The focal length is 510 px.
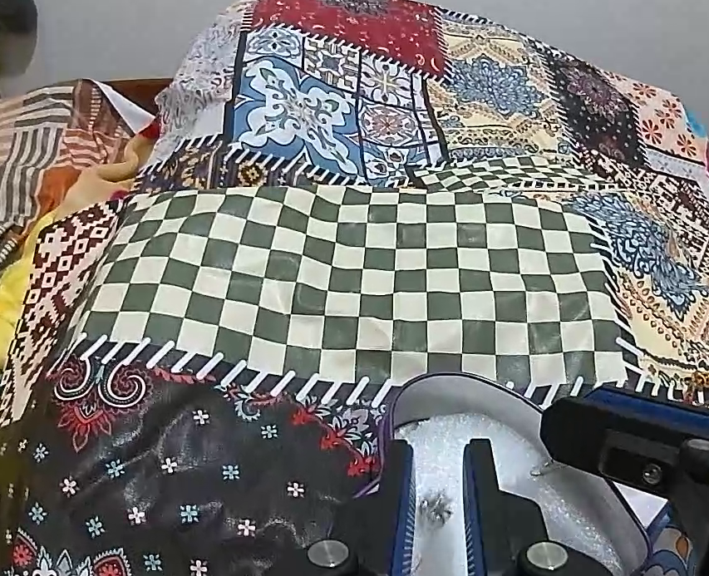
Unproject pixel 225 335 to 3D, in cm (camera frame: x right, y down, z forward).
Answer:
(-5.3, 1.8, 20.2)

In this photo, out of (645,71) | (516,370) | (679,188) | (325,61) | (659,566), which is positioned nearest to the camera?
(659,566)

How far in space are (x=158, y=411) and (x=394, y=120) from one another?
0.412 meters

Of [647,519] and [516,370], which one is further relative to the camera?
[516,370]

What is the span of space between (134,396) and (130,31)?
55.06 inches

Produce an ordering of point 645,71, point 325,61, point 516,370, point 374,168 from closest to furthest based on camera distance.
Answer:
point 516,370 → point 374,168 → point 325,61 → point 645,71

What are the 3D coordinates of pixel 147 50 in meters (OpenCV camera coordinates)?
(-0.608, -0.669, 1.253)

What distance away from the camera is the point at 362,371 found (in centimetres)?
20.7

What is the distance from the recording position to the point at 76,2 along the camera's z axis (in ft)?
3.659

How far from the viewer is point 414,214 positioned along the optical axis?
25.8 cm

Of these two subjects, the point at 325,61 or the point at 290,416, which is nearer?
the point at 290,416

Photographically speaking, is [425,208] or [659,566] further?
[425,208]

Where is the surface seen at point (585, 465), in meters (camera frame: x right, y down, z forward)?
(0.058, 0.045, 0.114)

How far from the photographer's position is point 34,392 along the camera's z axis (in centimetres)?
18.5

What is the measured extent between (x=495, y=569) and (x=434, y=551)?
0.239 feet

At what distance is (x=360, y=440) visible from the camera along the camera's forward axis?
18.9cm

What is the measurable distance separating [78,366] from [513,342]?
0.182 metres

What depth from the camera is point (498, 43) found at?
0.624 m

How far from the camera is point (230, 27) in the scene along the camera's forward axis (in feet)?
1.673

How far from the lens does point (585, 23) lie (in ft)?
3.998

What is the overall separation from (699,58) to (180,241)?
1697mm

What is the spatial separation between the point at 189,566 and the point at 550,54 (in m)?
0.743

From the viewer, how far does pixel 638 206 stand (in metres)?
0.331
